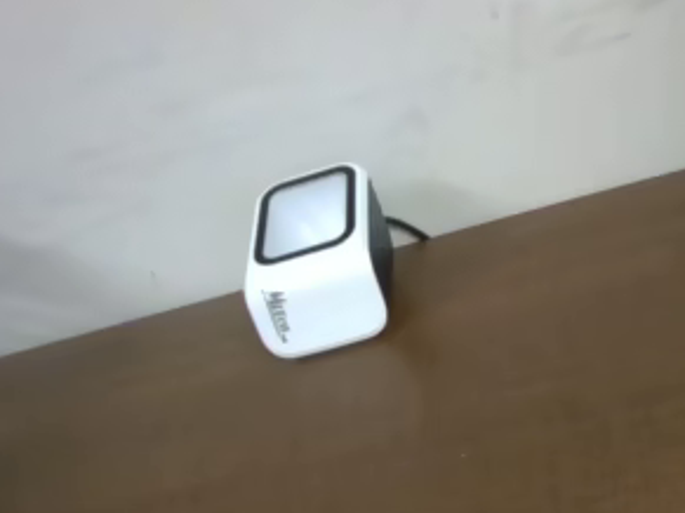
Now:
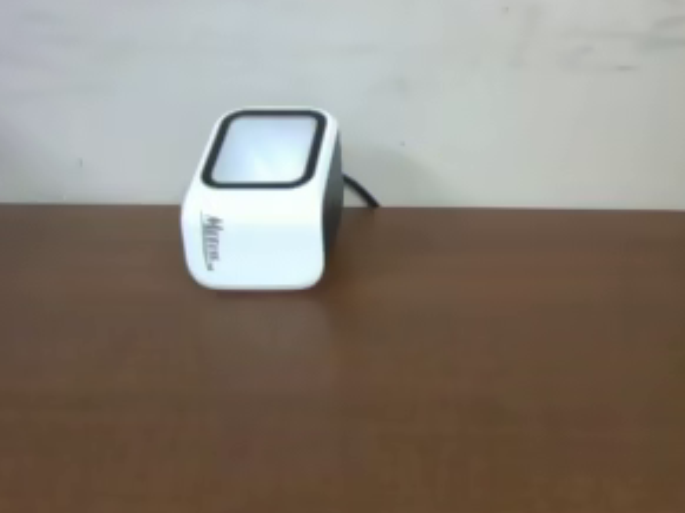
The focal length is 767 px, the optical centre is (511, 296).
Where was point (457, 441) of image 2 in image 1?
[546, 444]
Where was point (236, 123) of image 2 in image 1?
[275, 198]
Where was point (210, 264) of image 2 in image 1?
[283, 336]
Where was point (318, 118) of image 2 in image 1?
[348, 172]
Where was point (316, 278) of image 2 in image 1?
[383, 323]
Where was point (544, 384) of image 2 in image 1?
[621, 368]
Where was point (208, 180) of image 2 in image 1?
[261, 258]
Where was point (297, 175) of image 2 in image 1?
[341, 230]
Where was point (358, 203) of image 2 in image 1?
[409, 240]
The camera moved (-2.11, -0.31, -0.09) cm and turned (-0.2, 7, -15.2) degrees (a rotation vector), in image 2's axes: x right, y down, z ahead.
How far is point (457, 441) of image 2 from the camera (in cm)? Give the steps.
Match in image 1: (546, 444)
Lens distortion: small
Corrected for the turn = (546, 444) rotated by (0.2, -7, 15.2) degrees = (413, 434)
Shift in x = 413 - 457 = -44 px
Pixels from centre = 413 - 511 = -98 px
Depth = (focal length * move right - pixels from centre * move ahead) / shift = (767 * (-2.11) - (-98) * (-0.09)) / (-44) = (-1618.37 - 8.82) / (-44) = -1627.19 / (-44) = 37.0 cm
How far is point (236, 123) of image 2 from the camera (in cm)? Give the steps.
Match in image 1: (275, 198)
Lens distortion: small
Corrected for the turn = (275, 198) rotated by (0.2, -7, 15.2) degrees = (205, 117)
Shift in x = 205 - 236 = -31 px
Pixels from centre = 205 - 511 = -306 px
Depth = (focal length * move right - pixels from centre * move ahead) / shift = (767 * (-2.11) - (-306) * (-0.09)) / (-31) = (-1618.37 - 27.54) / (-31) = -1645.91 / (-31) = 53.1 cm
